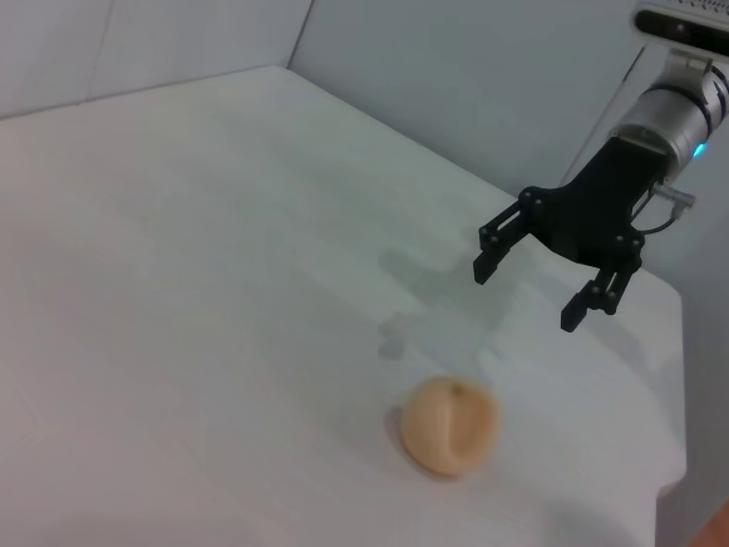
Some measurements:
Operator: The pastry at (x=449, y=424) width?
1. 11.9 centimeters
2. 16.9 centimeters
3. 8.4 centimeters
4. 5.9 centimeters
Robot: 4
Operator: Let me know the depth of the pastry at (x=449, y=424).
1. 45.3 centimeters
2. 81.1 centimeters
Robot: 1
